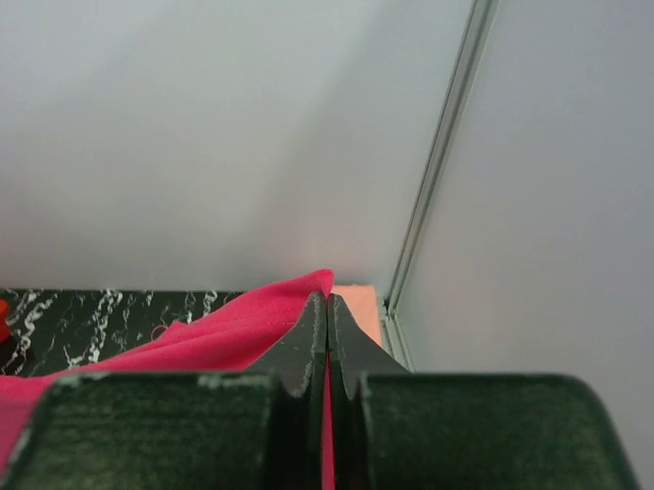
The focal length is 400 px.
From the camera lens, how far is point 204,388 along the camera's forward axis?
33 mm

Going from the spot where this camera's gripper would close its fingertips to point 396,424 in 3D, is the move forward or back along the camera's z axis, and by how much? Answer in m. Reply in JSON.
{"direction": "back", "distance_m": 0.118}

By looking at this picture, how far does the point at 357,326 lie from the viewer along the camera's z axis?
10.8 centimetres

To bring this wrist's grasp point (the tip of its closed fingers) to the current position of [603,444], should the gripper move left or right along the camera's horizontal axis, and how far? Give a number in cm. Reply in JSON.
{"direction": "right", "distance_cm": 2.3}

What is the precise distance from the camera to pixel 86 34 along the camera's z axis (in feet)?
1.895

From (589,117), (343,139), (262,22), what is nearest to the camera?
(589,117)

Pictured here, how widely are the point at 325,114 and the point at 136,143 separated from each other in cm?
33.2

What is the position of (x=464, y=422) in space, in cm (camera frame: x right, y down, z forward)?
(1.1, 1.4, 3.1)

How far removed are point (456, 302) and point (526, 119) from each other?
31.9 centimetres

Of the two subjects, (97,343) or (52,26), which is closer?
(52,26)

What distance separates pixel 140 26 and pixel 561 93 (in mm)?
577

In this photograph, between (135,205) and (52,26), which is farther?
(135,205)

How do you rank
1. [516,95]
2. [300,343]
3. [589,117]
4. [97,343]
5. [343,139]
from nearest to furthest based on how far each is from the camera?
[300,343], [589,117], [516,95], [343,139], [97,343]

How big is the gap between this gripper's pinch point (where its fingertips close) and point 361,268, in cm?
79.0

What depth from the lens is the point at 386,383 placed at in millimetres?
34

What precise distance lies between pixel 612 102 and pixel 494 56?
246mm

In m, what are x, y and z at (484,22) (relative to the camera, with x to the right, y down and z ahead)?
(0.232, -0.342, 0.598)

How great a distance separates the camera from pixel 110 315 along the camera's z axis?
840 millimetres

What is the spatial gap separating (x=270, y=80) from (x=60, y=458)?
685 mm

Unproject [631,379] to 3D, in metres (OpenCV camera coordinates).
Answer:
(0.282, 0.122, 0.373)

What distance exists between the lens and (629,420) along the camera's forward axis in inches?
14.66

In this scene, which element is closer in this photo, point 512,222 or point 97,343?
point 512,222

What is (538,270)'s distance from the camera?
0.495 meters

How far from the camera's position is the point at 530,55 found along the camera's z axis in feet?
1.680

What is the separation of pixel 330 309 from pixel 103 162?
2.393 feet

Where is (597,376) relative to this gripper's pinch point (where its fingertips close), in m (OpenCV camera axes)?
(0.276, 0.111, 0.258)

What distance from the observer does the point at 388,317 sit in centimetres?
97.9
